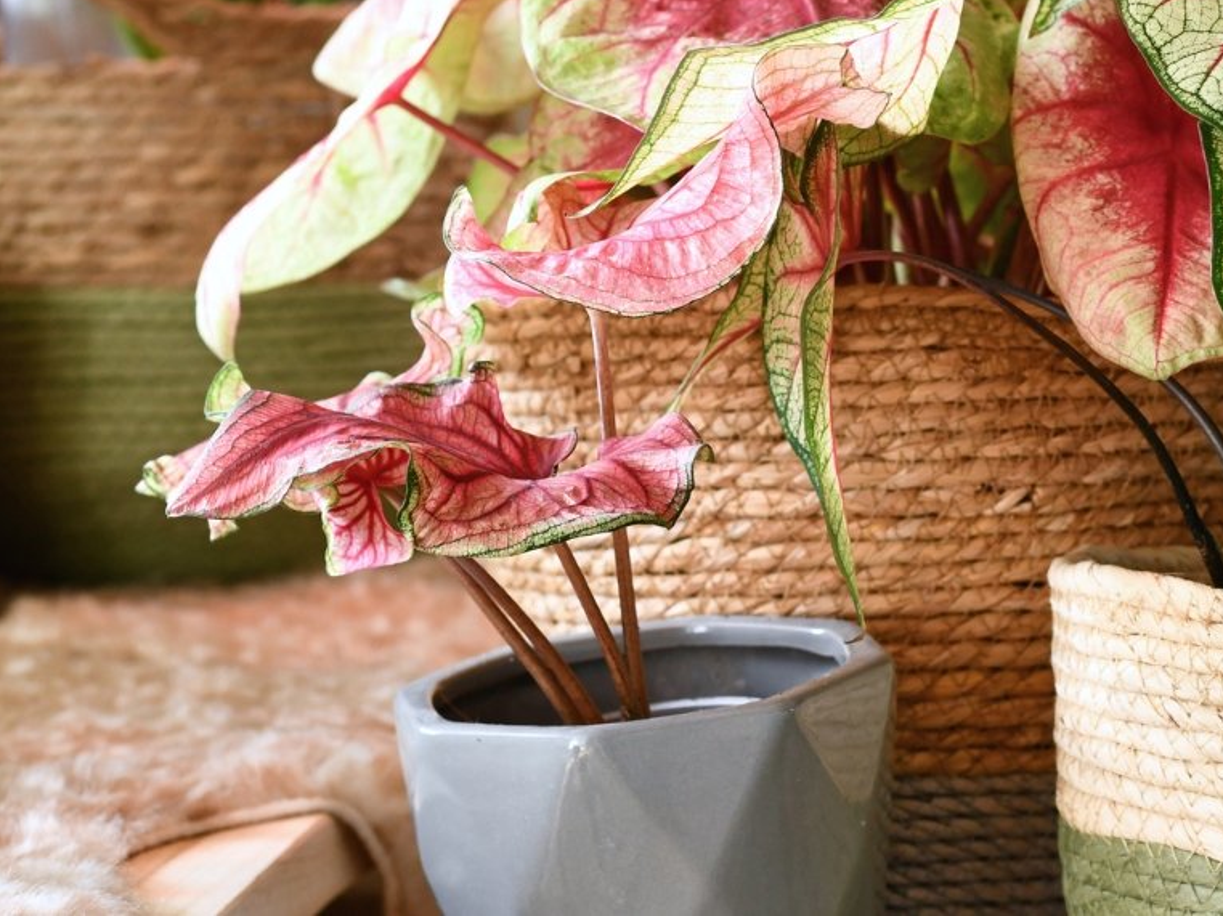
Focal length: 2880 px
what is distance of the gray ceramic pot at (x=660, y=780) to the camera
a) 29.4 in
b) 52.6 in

a

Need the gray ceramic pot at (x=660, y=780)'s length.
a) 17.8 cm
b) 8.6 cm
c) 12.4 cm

c

